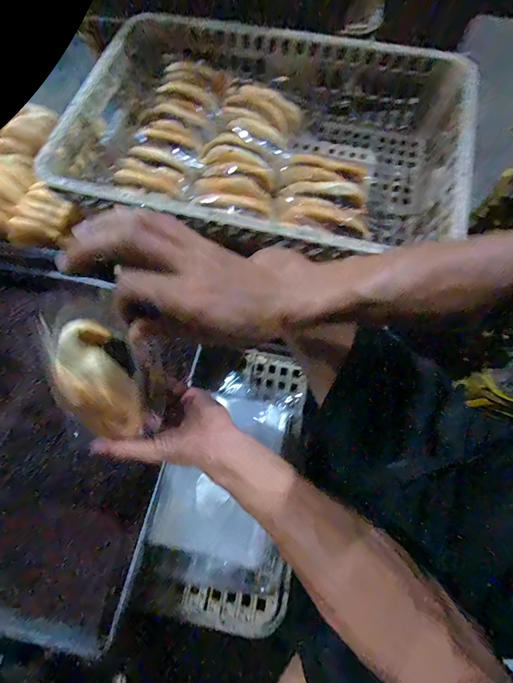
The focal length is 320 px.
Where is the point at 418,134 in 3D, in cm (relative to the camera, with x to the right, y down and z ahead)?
(30.6, -39.4, 59.7)

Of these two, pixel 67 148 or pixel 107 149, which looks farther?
pixel 107 149

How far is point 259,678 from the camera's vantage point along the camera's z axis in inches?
14.91

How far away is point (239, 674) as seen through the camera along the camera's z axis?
37.8 centimetres

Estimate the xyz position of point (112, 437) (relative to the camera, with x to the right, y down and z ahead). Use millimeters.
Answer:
(-140, 93, 308)

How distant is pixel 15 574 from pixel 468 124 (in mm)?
860

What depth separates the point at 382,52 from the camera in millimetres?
529

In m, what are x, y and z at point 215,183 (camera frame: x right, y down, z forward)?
(-0.069, -0.265, 0.528)

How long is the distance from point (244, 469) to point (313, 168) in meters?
0.468

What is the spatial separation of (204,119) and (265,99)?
116 millimetres

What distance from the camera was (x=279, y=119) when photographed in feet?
1.896

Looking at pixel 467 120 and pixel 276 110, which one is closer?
pixel 467 120

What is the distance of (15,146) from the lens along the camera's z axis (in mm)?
755

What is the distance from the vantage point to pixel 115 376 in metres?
0.264

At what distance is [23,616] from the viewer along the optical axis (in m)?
0.381

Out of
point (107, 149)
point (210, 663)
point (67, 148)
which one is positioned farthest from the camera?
point (107, 149)

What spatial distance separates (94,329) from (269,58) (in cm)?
62.1

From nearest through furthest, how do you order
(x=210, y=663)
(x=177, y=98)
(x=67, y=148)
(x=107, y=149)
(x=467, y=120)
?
(x=210, y=663), (x=467, y=120), (x=67, y=148), (x=107, y=149), (x=177, y=98)

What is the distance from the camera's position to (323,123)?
62.2 centimetres

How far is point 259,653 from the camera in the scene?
0.399 metres

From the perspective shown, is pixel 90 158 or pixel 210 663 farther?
pixel 90 158

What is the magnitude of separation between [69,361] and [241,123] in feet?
1.731

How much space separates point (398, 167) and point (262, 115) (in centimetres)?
27.9
